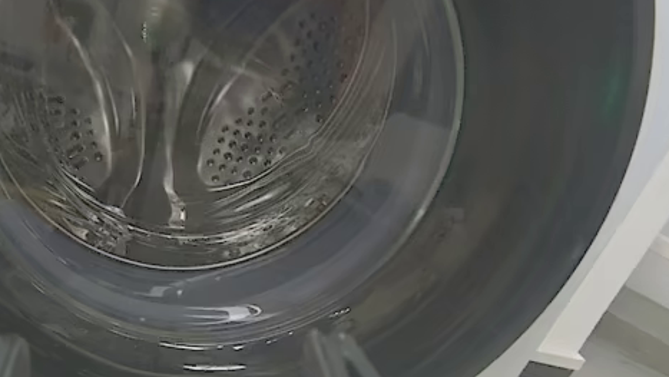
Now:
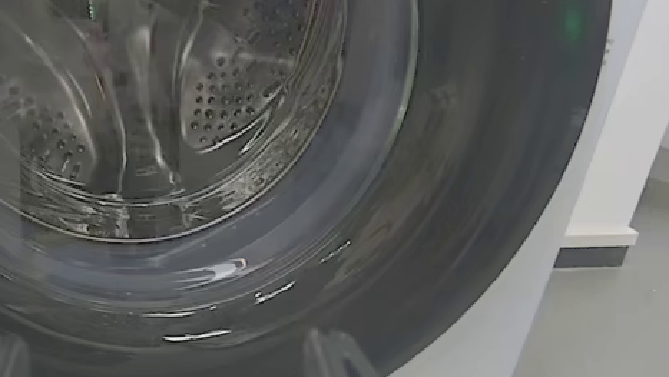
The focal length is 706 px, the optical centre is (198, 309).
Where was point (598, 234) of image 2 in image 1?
[552, 354]
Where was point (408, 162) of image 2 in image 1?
[413, 263]
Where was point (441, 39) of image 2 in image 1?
[470, 164]
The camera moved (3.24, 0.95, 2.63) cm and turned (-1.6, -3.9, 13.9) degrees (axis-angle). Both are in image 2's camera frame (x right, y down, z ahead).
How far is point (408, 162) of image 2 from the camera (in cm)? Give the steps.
Same point in image 1: (413, 263)
Lens distortion: small
Without the rotation = (413, 263) rotated by (1.6, 3.9, -13.9) degrees = (447, 184)
Shift in x = 447 - 408 = 39 px
Pixels from centre = 447 - 198 = 249 px
Depth = (focal length * move right - pixels from centre * move ahead) / shift = (706 * 3.24 - 249 * 2.63) / 39 = (2287.44 - 654.87) / 39 = 1632.57 / 39 = 41.9 cm
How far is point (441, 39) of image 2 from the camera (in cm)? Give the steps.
Same point in image 1: (470, 164)
Lens distortion: small
Without the rotation = (470, 164) rotated by (1.6, 3.9, -13.9) degrees = (481, 70)
Shift in x = 481 - 441 = 40 px
Pixels from centre = 481 - 198 = 283 px
Depth = (focal length * move right - pixels from centre * move ahead) / shift = (706 * 3.24 - 283 * 2.63) / 40 = (2287.44 - 744.29) / 40 = 1543.15 / 40 = 38.6 cm
